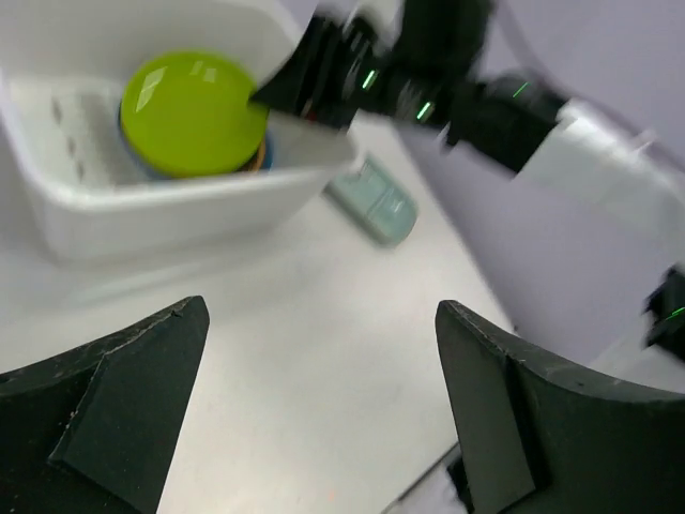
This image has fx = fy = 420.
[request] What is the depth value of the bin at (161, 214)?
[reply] approximately 0.380 m
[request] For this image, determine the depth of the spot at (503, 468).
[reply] approximately 0.090 m
